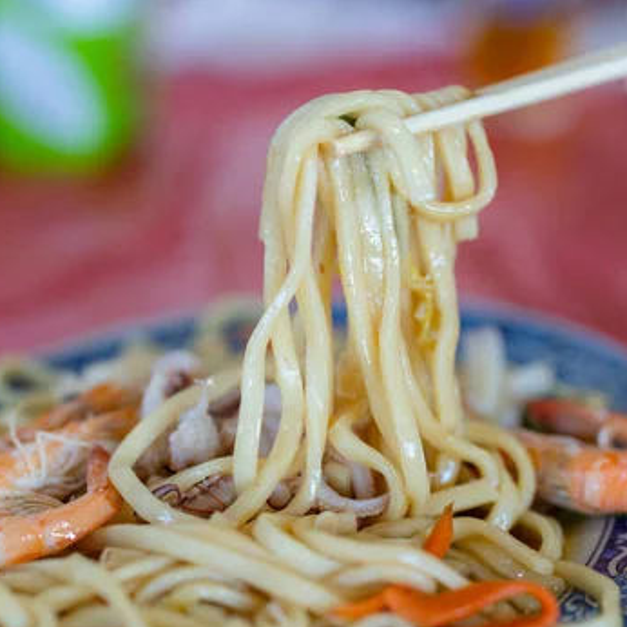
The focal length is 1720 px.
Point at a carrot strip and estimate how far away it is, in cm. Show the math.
Pixel: (461, 611)
Edges: (334, 609), (559, 615)
Size in pixels = sqrt((559 - 334)^2 + (615 - 609)^2) = 225 px
Real size ≈ 5.6 cm
Depth = focal length * real size / size in pixels = 1720 * 5.6 / 225 = 42.8 cm
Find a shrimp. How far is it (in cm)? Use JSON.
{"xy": [613, 461], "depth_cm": 48.9}
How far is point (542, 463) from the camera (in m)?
0.50
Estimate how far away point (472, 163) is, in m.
0.51
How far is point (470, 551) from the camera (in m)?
0.47
